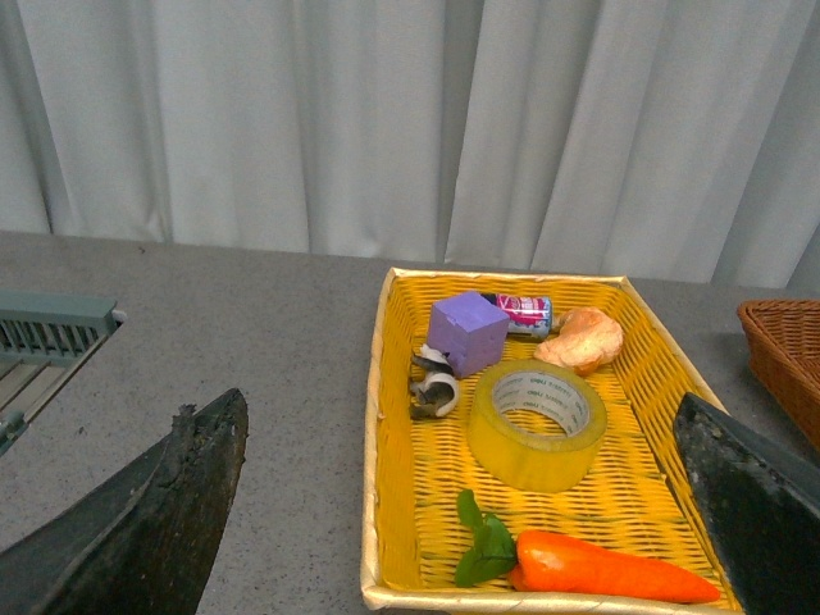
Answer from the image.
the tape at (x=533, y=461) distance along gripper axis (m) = 0.207
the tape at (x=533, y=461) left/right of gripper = right
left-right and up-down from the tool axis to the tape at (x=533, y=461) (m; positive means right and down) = (0.086, 0.229)
